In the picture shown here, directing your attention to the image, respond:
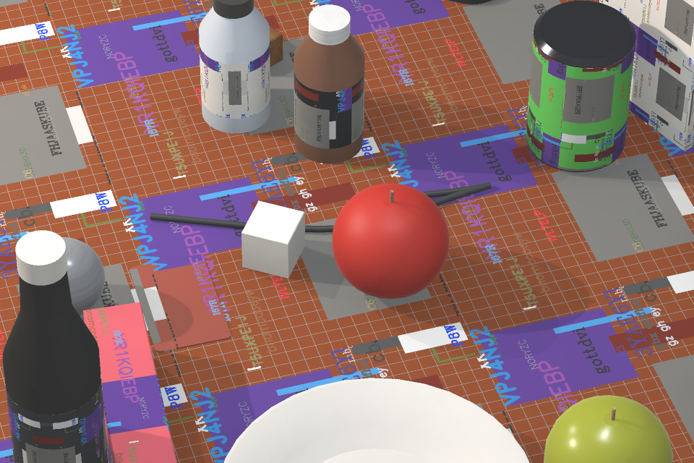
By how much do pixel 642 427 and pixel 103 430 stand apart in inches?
13.54

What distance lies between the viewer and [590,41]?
1.99 m

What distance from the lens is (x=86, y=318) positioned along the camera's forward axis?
1.87 metres

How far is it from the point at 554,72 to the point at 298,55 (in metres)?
0.18

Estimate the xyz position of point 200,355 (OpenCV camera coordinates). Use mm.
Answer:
(-101, 86, 1915)

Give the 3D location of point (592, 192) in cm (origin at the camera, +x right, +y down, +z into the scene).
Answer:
(18.0, -2.8, 203.6)

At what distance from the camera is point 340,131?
203.5 cm

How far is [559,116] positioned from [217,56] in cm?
25.4

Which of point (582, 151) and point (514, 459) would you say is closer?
point (514, 459)

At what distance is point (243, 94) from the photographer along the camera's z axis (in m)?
2.05

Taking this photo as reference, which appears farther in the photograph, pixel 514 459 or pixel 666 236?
pixel 666 236

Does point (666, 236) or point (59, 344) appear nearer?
point (59, 344)

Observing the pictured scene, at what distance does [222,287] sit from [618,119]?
0.32m

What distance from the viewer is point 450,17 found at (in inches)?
85.79

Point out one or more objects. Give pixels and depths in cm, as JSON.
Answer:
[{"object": "bottle", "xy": [52, 364], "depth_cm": 169.6}]

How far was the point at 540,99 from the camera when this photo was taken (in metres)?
2.02

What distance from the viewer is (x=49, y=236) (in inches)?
65.64

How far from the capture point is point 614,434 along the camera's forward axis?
1764 millimetres
